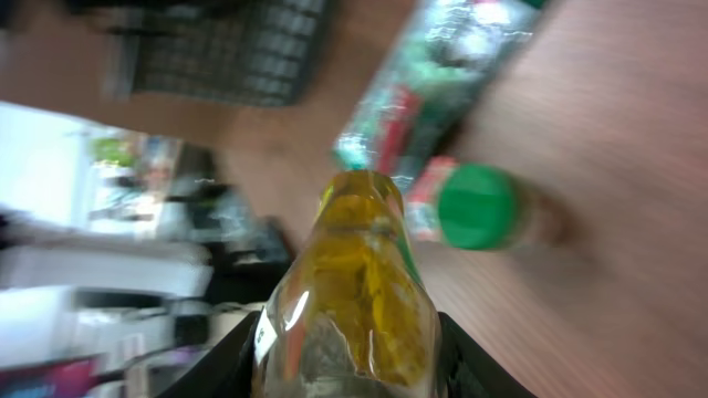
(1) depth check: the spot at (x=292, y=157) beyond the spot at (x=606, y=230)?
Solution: yes
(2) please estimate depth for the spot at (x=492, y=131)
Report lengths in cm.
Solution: approx. 35.1 cm
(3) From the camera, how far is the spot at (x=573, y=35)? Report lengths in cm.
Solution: approx. 30.0 cm
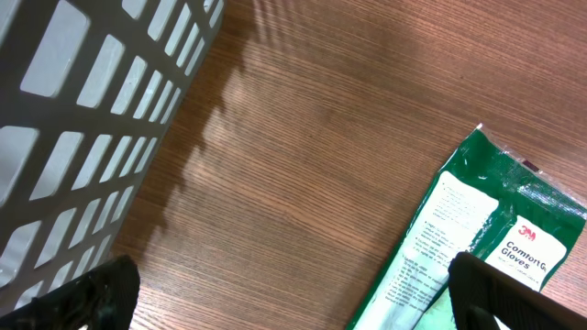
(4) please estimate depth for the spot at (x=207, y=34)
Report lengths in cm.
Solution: approx. 21.6 cm
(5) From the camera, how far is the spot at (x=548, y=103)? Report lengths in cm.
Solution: approx. 26.2 cm
